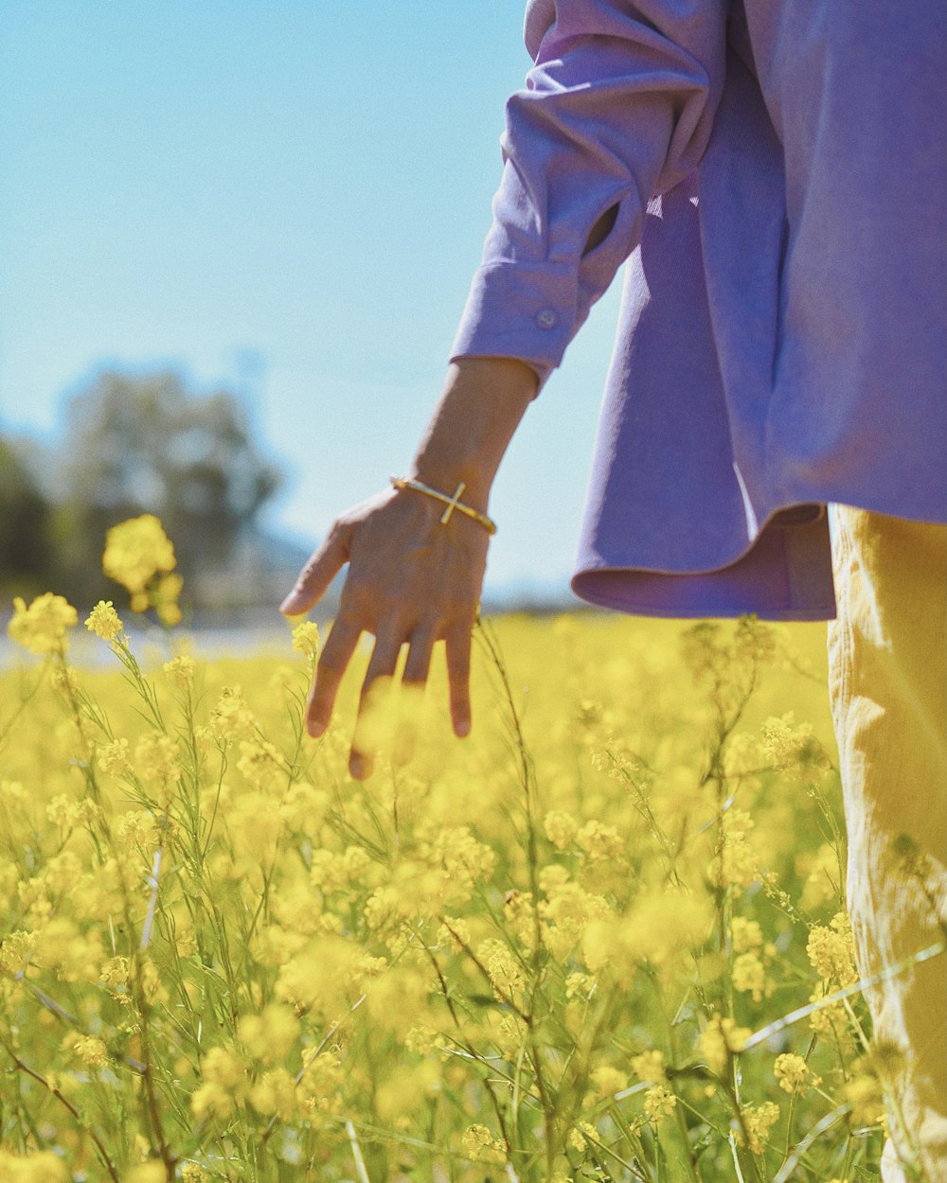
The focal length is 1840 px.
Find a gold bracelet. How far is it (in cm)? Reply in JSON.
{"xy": [448, 502], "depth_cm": 116.3}
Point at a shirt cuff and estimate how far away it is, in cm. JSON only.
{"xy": [519, 315], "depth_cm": 121.3}
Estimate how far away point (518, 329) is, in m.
1.210
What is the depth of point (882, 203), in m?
1.133
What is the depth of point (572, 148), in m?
1.249
